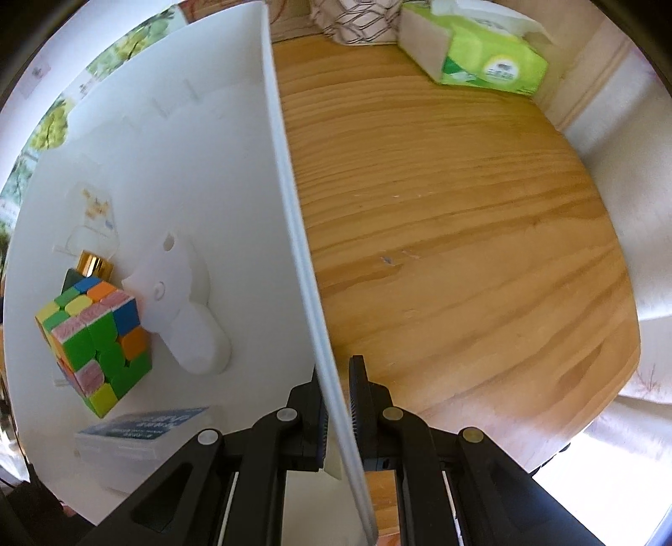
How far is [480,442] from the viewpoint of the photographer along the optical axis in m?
0.06

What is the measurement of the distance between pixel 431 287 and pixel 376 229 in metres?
0.05

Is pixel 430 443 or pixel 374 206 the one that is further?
pixel 374 206

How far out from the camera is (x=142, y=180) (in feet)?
0.52

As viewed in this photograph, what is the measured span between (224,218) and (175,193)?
52 mm

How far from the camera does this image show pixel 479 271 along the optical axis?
0.16 meters

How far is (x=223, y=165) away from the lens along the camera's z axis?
16.1cm

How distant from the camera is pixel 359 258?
0.545ft

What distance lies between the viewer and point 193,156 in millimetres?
160

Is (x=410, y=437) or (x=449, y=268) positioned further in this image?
(x=449, y=268)

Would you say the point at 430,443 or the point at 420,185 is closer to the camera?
the point at 430,443

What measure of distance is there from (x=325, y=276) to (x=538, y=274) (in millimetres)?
164

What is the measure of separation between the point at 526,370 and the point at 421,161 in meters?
0.18

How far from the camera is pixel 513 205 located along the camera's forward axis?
0.17 metres

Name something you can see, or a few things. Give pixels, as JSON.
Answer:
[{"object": "green tissue pack", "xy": [483, 51]}, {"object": "blue-labelled box", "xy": [139, 433]}]

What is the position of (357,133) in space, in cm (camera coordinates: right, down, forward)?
(1.4, -12.5, 17.8)

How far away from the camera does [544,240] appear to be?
0.16 m

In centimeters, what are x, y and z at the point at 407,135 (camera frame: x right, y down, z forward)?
(5.4, -12.5, 17.7)
